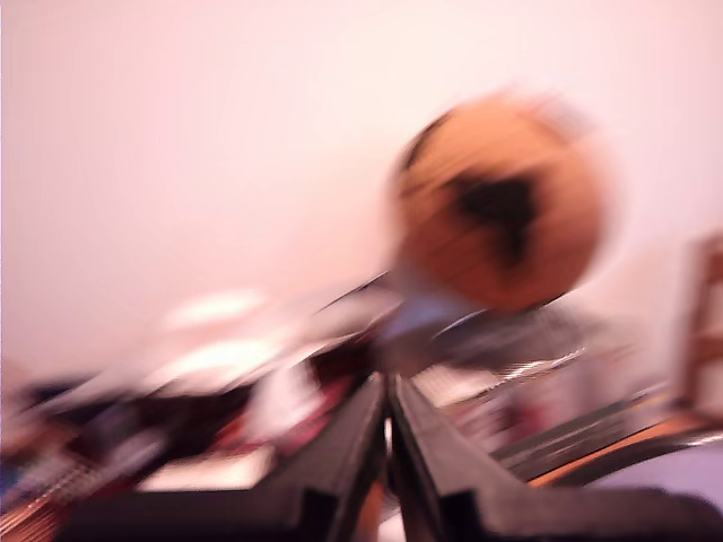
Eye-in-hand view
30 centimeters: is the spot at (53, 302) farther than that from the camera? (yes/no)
yes
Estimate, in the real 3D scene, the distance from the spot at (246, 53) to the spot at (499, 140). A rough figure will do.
30 centimeters or so.
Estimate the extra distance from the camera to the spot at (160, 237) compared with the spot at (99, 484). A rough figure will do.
Close to 12 centimeters.
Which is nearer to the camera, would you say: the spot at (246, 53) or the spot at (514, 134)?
It looks like the spot at (514, 134) is nearer.
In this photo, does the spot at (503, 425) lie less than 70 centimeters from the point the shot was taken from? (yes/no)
yes
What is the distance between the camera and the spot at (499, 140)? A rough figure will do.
Looks like 50 centimeters.
